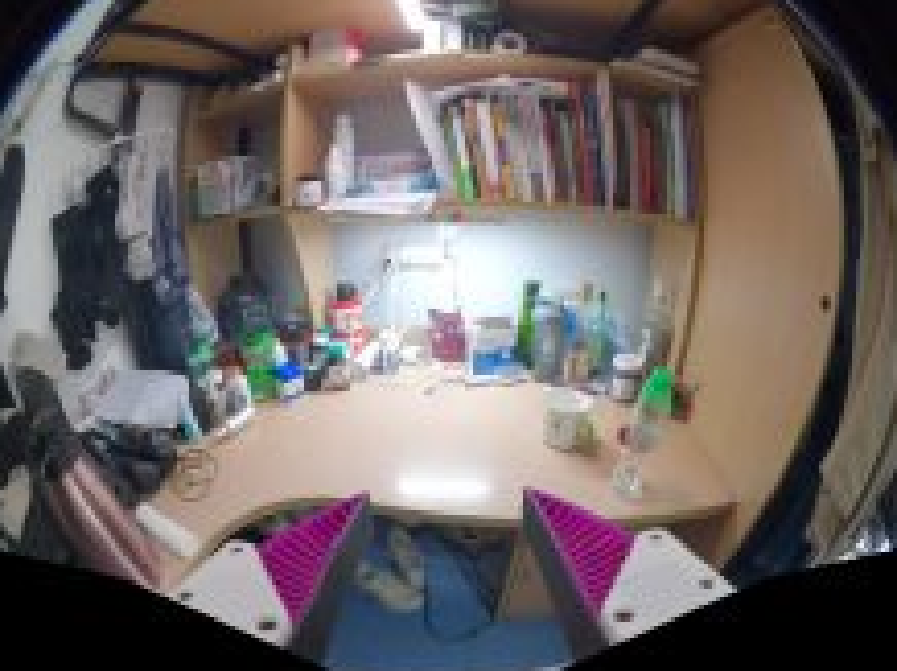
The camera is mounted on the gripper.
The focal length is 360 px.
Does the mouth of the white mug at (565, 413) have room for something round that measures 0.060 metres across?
Yep.
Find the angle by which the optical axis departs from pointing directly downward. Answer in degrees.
70 deg.
